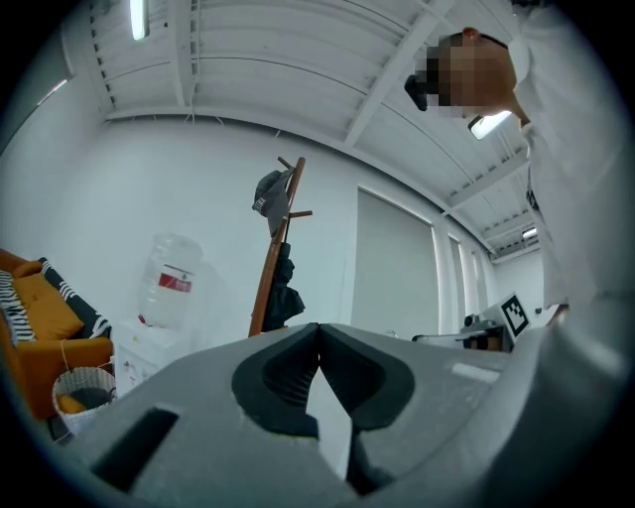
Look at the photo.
Camera distance of point (290, 130)? Give it in inches. Answer in JSON. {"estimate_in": 51.4}
From the camera, how far is the coat stand? Give it in inches. Answer in JSON. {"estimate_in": 16.2}
Between point (201, 220) and point (352, 367), what's closest to the camera? Answer in JSON. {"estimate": "point (352, 367)"}
